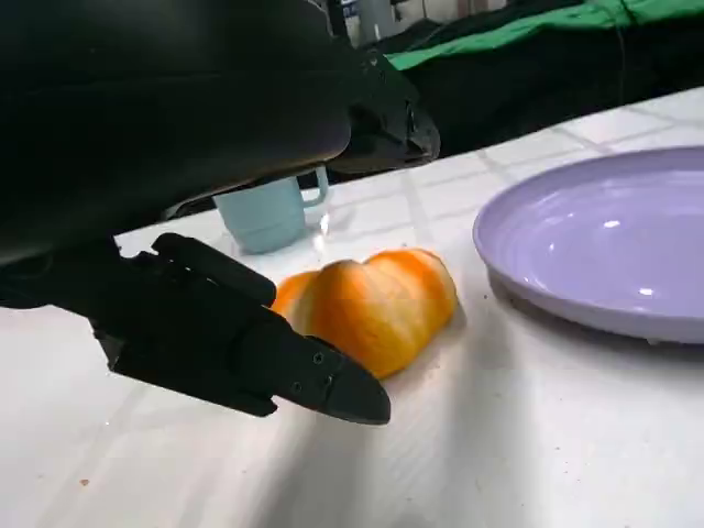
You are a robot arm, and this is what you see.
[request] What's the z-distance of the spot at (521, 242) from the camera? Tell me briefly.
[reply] Estimated at 26.5 centimeters.
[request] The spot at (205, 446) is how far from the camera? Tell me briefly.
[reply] The camera is 19.2 centimeters from the spot at (205, 446).
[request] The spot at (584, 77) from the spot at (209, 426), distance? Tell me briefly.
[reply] ~78.1 centimeters
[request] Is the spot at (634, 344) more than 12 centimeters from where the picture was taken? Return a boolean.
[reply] True
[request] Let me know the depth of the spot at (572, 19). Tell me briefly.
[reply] It's about 69.3 centimeters away.
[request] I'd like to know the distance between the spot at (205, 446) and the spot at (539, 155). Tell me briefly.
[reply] approx 39.8 centimeters
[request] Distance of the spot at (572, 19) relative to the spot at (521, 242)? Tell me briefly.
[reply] About 62.8 centimeters, straight-line.
